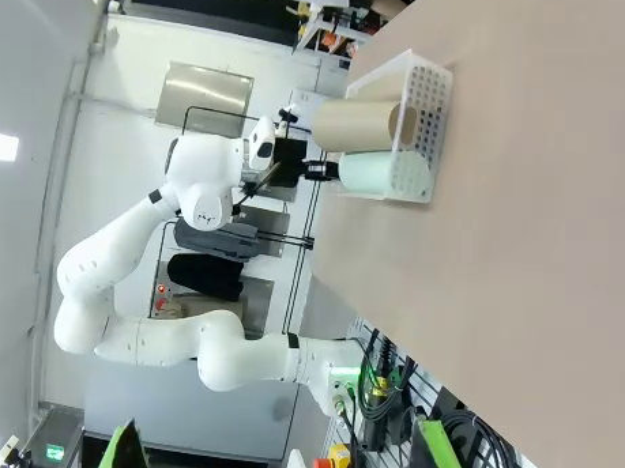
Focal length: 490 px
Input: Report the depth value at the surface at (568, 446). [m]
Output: The range from the camera to the surface at (568, 446) is 0.3 m.
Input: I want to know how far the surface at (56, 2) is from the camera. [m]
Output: Along the camera's viewing axis, the surface at (56, 2) is 3.1 m out.
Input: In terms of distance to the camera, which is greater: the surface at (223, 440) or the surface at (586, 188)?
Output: Of the two, the surface at (223, 440) and the surface at (586, 188), the farther is the surface at (223, 440).
